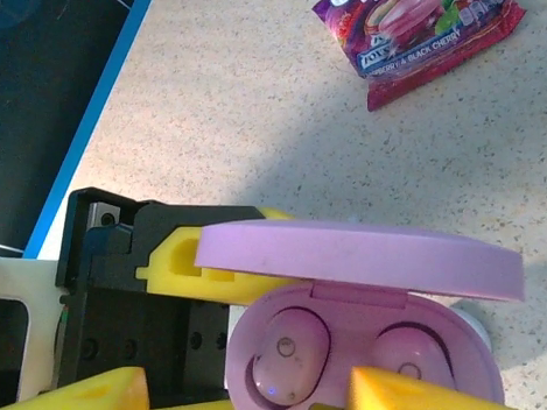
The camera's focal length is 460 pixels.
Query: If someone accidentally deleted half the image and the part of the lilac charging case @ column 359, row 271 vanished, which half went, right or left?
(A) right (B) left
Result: A
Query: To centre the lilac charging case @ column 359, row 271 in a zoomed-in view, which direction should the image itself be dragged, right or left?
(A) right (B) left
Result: B
